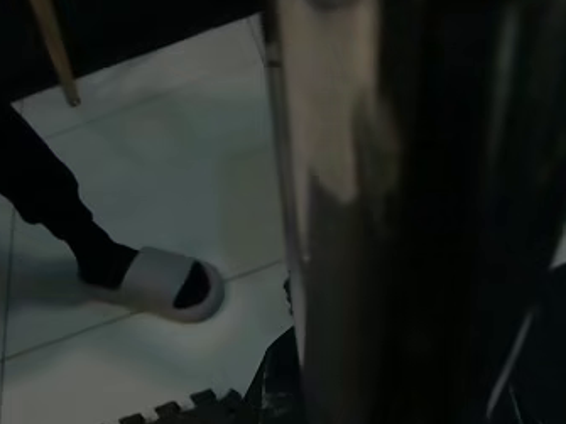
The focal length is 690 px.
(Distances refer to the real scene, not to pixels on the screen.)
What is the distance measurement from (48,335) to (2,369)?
0.077 meters

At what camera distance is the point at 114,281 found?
971 mm

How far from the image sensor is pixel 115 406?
0.889 meters

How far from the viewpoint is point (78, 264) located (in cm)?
99.8

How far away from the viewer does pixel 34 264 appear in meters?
1.127

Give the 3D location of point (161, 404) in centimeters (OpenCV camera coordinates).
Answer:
(-15.5, 24.9, 87.0)

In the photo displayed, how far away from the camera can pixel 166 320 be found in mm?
966

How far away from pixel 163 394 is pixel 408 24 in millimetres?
888

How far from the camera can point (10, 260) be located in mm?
1147

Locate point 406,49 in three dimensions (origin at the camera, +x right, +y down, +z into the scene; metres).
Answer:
(0.008, -0.010, 0.044)

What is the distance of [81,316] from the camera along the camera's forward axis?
1015 millimetres

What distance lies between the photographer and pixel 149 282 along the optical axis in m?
0.947
